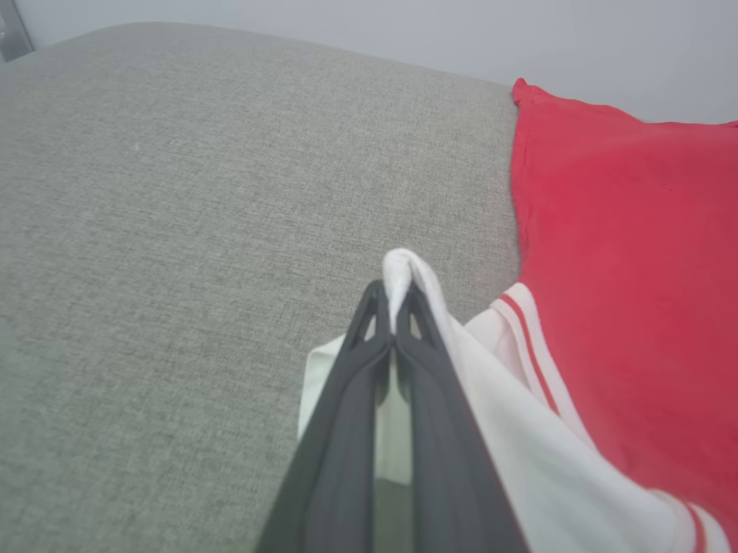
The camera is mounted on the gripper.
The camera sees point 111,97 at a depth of 24.6 cm.
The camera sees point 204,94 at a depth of 25.6 cm.
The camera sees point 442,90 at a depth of 31.0 cm.
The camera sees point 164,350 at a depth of 14.0 cm.
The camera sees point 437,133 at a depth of 25.1 cm.
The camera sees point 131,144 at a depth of 21.2 cm.
